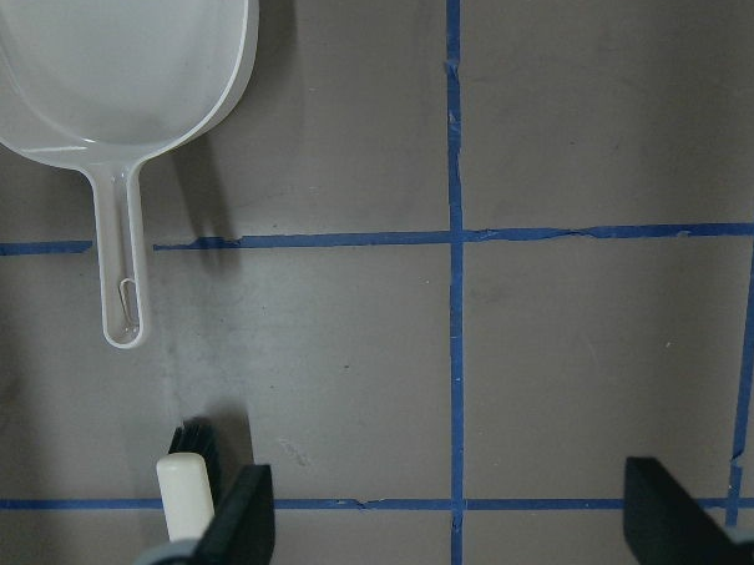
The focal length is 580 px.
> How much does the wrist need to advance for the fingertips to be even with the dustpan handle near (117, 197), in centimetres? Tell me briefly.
25.4 centimetres.
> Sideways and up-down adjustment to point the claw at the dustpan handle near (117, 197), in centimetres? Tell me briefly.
Adjust 21.1 centimetres left and 7.8 centimetres up.
